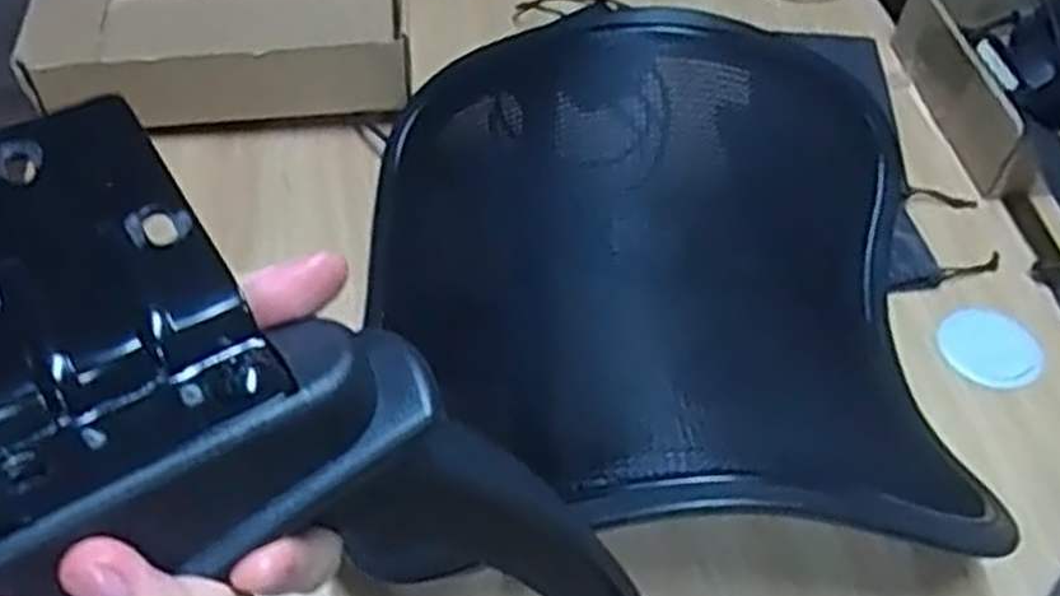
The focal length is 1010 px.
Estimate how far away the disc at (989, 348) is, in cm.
70.4
